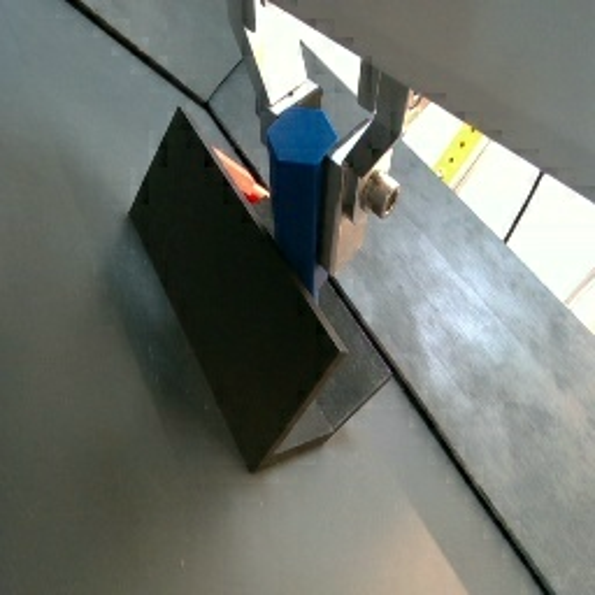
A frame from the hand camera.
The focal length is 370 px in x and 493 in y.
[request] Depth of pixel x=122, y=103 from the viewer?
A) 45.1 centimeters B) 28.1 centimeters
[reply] B)
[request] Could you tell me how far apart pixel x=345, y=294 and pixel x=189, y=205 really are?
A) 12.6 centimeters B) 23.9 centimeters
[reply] B)
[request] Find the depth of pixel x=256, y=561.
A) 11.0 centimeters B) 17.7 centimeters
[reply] A)
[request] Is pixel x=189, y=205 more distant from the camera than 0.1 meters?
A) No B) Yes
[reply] B)
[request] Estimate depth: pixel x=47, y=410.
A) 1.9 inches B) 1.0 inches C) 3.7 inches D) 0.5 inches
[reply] C)
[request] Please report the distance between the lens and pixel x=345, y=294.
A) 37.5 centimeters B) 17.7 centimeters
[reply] A)
